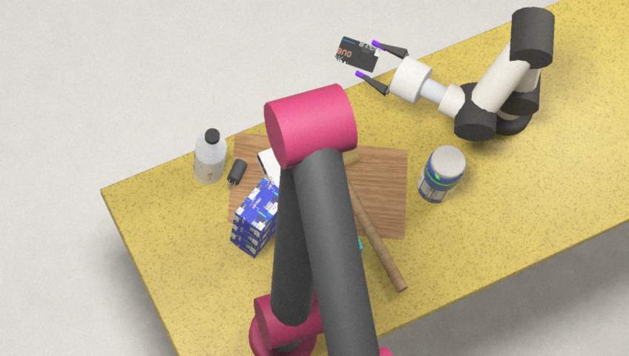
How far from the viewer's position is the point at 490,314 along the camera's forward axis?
11.605 ft

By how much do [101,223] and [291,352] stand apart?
0.935 metres

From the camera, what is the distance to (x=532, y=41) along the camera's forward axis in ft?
8.742

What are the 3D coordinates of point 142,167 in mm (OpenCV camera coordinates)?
(-442, -26, 3573)

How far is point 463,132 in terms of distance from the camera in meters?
2.804

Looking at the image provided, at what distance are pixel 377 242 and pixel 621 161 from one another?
588mm

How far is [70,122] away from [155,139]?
223 mm

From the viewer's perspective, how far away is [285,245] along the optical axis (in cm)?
232.9

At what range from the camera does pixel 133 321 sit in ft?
11.223

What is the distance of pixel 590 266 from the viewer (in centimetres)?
361.8

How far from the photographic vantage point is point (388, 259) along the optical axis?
2.851m

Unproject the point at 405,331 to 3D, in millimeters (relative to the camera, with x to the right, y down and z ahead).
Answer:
(229, 388, 3493)

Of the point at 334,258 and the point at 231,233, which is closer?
the point at 334,258

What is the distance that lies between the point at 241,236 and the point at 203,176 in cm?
16.3

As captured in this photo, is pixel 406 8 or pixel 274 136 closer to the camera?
pixel 274 136

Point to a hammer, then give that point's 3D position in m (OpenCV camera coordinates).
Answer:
(372, 230), at (0.121, 0.108, 2.870)

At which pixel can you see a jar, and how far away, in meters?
[441,173], 2.800 meters

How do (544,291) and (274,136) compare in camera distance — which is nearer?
(274,136)

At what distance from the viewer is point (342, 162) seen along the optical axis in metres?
2.064
